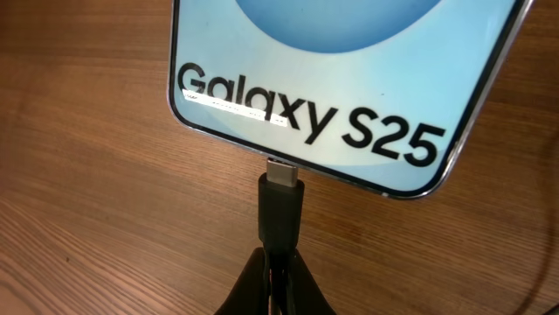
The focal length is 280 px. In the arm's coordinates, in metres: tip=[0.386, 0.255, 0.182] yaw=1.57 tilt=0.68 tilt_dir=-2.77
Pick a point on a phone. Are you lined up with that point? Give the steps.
Phone: at (341, 84)
Where the gripper would land if lowered straight down: (333, 231)
Offset right in the image ~ 0.025 m
Offset up in the image ~ 0.043 m
Image right, in the arm's axes = (cos(yaw), sin(yaw)) = (cos(1.57), sin(1.57)) = (0.001, 1.000)
Image up, in the arm's axes = (-sin(yaw), cos(yaw)) = (-1.000, 0.001)
Move = offset right * image right + offset up * image up = 0.025 * (0.001, 1.000) + 0.043 * (-1.000, 0.001) = (-0.043, 0.025) m
Target = tip + move = (0.386, 0.255) + (-0.043, 0.025) = (0.343, 0.280) m
Distance to move = sqrt((-0.043)**2 + 0.025**2) = 0.050 m
Lined up (within 0.02 m)? 0.050 >= 0.02, so no
